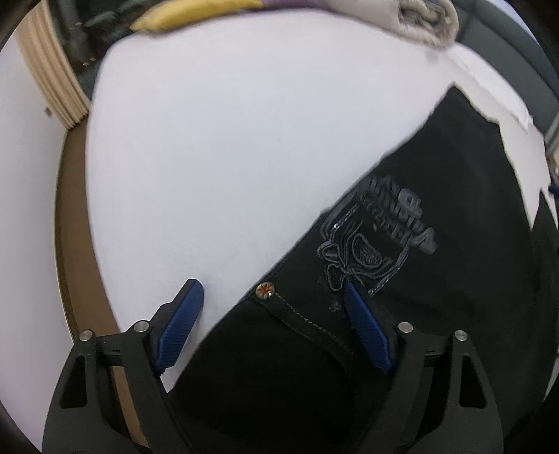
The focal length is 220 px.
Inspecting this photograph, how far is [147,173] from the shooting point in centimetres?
16.5

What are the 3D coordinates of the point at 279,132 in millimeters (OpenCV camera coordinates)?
(6, -85, 183)

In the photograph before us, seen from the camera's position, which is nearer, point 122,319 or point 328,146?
point 122,319

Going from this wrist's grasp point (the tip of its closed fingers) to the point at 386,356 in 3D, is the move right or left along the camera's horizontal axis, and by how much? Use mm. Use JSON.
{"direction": "right", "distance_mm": 45}

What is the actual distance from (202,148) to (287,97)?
4.34 inches

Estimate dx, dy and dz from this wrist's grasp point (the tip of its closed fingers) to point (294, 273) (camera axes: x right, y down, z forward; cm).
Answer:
(1.4, -0.5, 0.0)

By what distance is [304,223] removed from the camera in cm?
14.6

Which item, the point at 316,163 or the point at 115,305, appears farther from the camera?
the point at 316,163

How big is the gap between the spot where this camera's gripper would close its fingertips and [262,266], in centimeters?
1.1

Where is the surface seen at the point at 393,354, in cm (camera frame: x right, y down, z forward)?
(4.7, 5.1, 6.3)

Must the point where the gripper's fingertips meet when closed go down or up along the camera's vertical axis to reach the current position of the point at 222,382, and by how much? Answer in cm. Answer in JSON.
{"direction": "down", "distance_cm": 5.9}

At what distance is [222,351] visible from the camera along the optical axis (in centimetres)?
11.0

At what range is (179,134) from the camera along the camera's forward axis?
0.184 m

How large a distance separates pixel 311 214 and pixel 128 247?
0.140 m

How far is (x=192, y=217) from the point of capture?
148 mm

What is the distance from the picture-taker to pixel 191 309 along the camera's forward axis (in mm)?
107

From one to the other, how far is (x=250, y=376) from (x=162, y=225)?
0.394ft

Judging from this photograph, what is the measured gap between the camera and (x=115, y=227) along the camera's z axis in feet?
0.469

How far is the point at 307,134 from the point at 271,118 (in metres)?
0.040

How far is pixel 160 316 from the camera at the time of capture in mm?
83

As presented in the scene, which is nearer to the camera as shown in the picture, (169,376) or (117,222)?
(169,376)

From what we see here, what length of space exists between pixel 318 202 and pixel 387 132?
12.5cm

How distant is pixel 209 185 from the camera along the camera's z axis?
15.9 centimetres

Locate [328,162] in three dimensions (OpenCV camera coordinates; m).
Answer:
(0.047, -0.053, 0.170)
